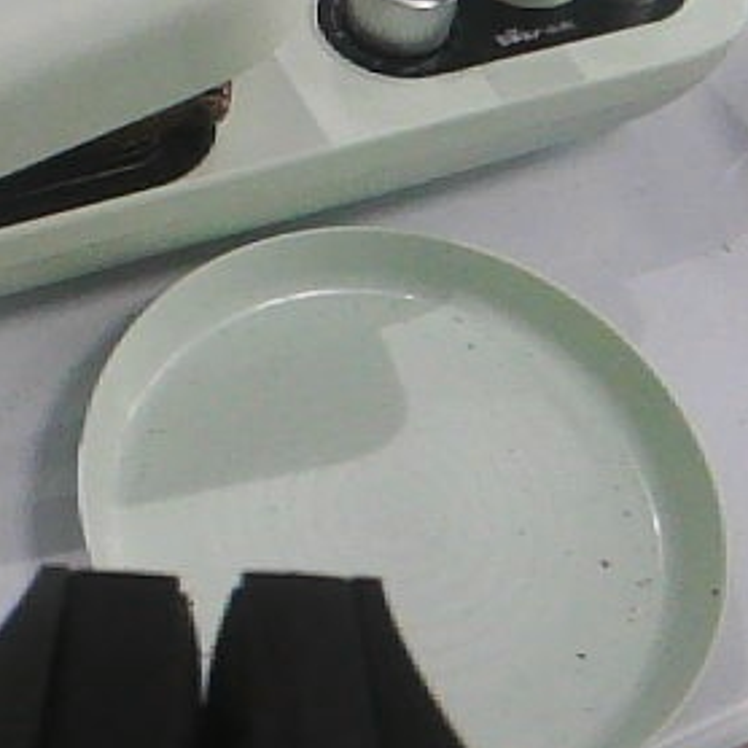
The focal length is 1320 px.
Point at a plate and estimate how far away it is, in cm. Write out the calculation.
Position in the image: (345, 402)
Endpoints: (130, 329), (712, 640)
Span in pixels = √((712 - 130)² + (640 - 329)²) = 660 px
Actual span ≈ 18.6 cm
Distance from the camera = focal length · actual span / span in pixels = 1320 · 18.6 / 660 = 37.2 cm
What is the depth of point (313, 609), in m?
0.107
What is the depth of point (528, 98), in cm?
41.5
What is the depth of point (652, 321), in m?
0.444
